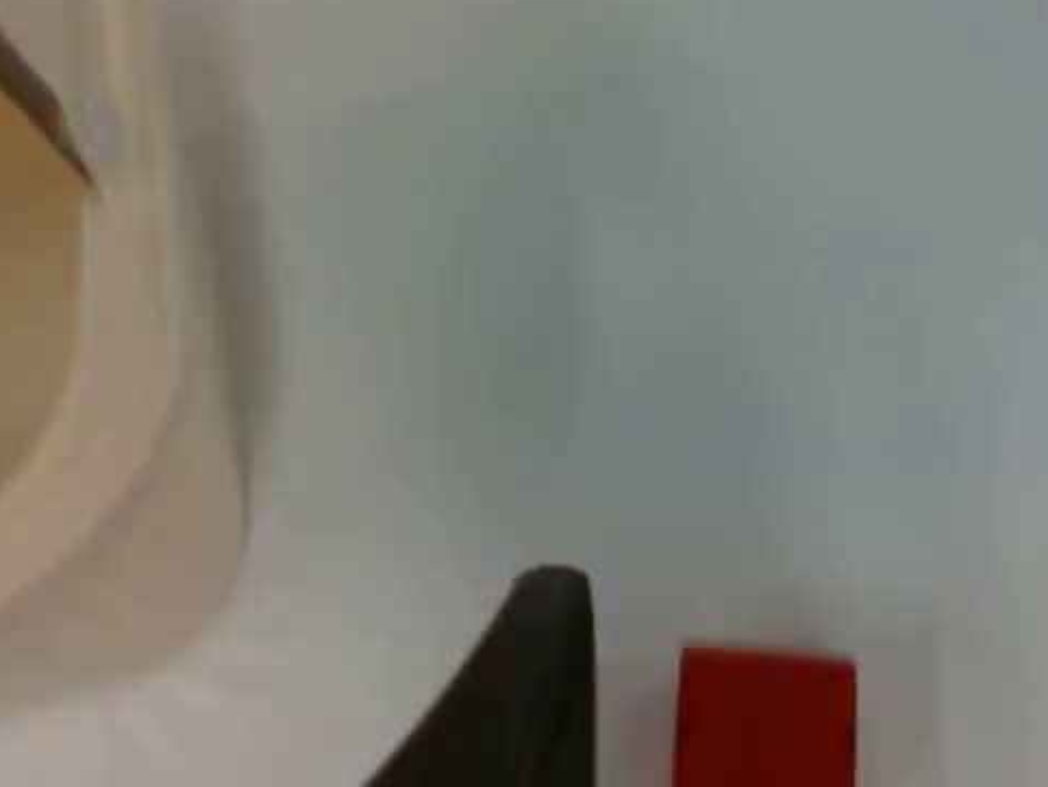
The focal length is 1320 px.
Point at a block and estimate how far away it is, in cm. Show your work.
Pixel: (764, 714)
Endpoints: (677, 716), (855, 716)
Size in the image = 855 - 677 = 178 px
Actual size ~ 4.8 cm
Distance from the camera = focal length * actual size / size in the image = 1320 * 4.8 / 178 = 35.6 cm
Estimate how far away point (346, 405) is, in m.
0.459
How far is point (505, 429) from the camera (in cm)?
45.4
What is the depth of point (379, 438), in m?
0.453
